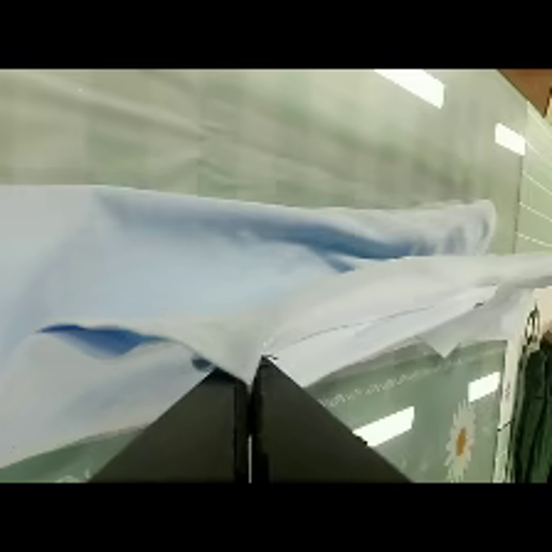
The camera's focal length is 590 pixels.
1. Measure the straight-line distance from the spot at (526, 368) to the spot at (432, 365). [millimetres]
467 mm
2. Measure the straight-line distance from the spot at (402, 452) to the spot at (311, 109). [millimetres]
379 mm
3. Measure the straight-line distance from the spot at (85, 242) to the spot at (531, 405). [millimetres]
1006 mm
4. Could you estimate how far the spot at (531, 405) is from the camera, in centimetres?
107.8 cm
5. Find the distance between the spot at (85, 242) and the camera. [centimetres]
29.5 cm
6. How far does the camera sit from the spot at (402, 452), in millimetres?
630 mm
